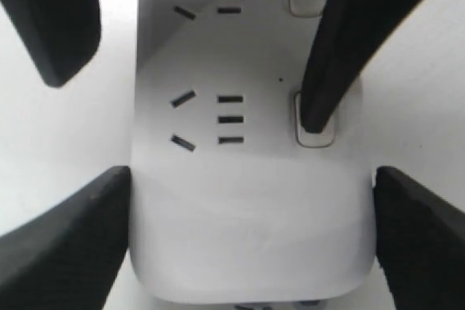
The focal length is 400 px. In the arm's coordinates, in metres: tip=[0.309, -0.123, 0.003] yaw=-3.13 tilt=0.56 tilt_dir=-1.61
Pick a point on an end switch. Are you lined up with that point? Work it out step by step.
End switch: pixel (316, 137)
Spot straight below the gripper: (256, 211)
Error right in the image ≈ 0.017 m
Error up in the image ≈ 0.022 m
Image right, in the arm's axes = (cos(yaw), sin(yaw)) = (cos(-3.13), sin(-3.13)) = (-1.000, -0.012)
Image up, in the arm's axes = (-sin(yaw), cos(yaw)) = (0.012, -1.000)
Move = error right × image right + error up × image up = 0.017 × (-1.000, -0.012) + 0.022 × (0.012, -1.000) = (-0.017, -0.022) m
Target = tip + move = (0.309, -0.123) + (-0.017, -0.022) = (0.292, -0.145) m
Length of the move = √((-0.017)² + (-0.022)²) = 0.028 m
Lined up (within 0.02 m)? 0.028 ≥ 0.02, so no
